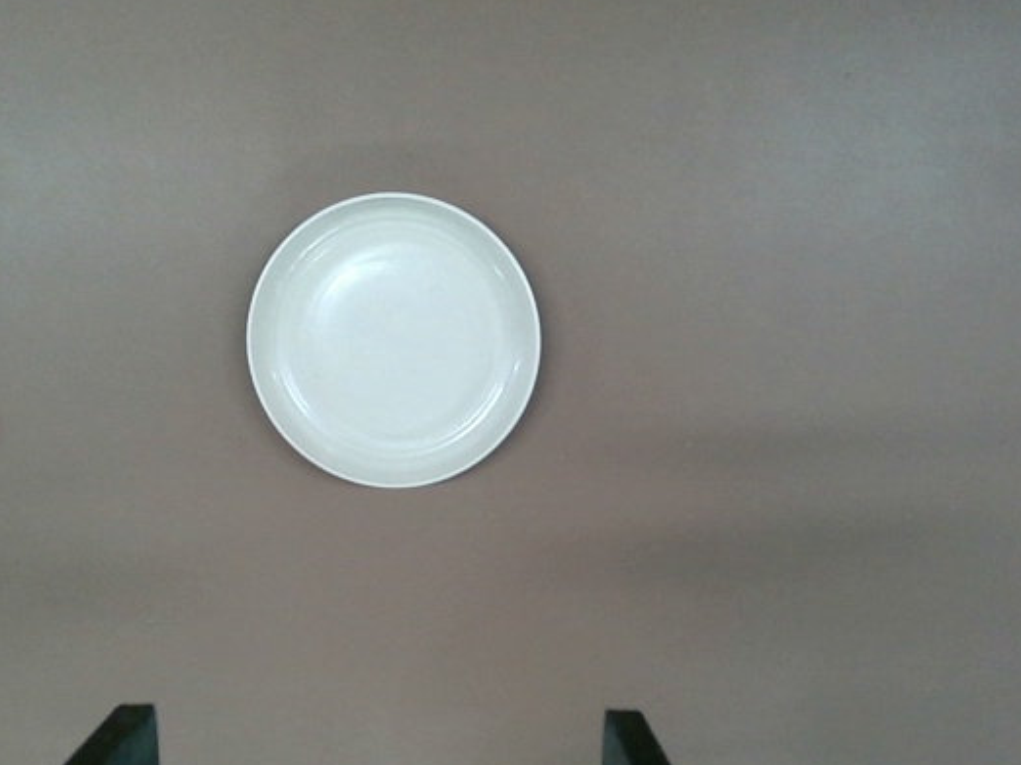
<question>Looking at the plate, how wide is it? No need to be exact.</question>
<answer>It measures about 20cm.</answer>
